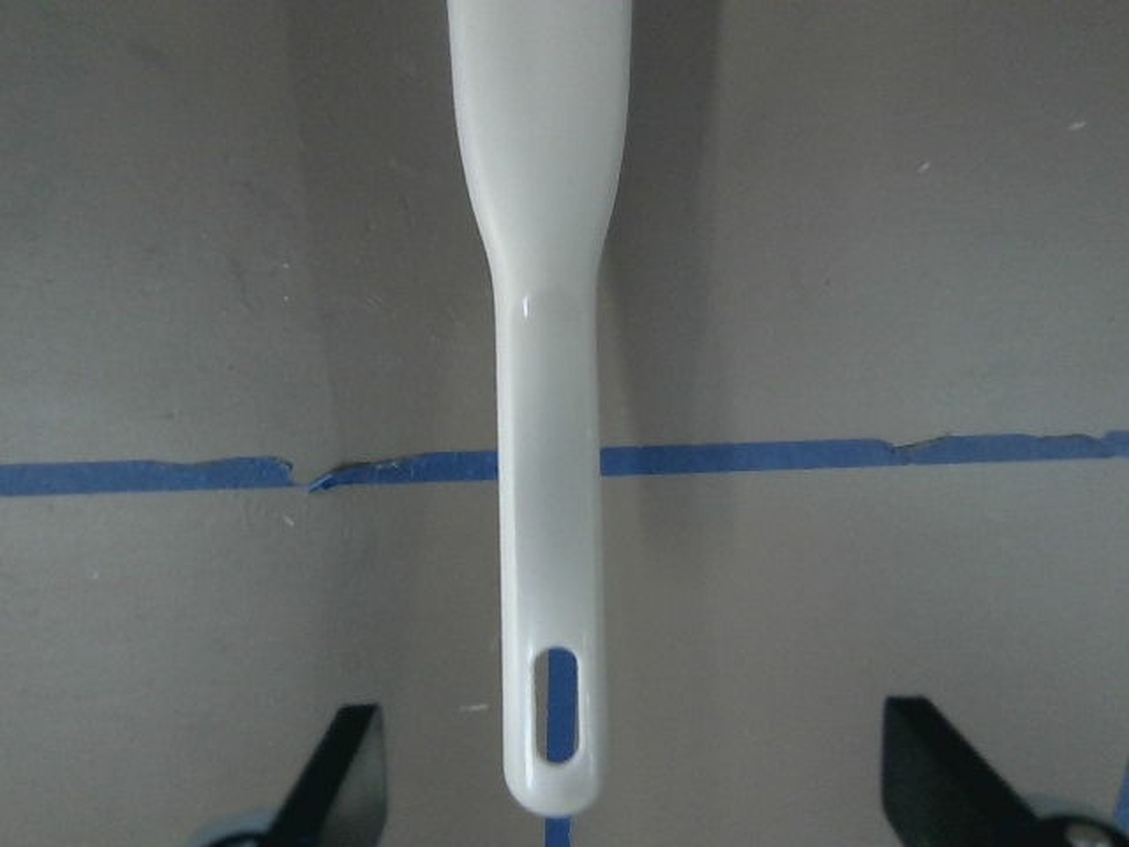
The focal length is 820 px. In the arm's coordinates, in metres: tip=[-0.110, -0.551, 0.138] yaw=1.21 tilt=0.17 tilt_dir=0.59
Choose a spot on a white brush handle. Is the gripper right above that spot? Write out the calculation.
White brush handle: at (538, 66)
Spot straight below the gripper: (604, 655)
Gap right in the image ≈ -0.009 m
Gap up in the image ≈ 0.128 m
Image right, in the arm's axes = (cos(yaw), sin(yaw)) = (cos(1.21), sin(1.21)) = (0.353, 0.936)
Image up, in the arm's axes = (-sin(yaw), cos(yaw)) = (-0.936, 0.353)
Move = gap right × image right + gap up × image up = -0.009 × (0.353, 0.936) + 0.128 × (-0.936, 0.353) = (-0.123, 0.037) m
Target = tip + move = (-0.110, -0.551) + (-0.123, 0.037) = (-0.233, -0.514) m
Distance to move = √((-0.123)² + 0.037²) = 0.128 m
Lined up (within 0.02 m)? 0.128 ≥ 0.02, so no
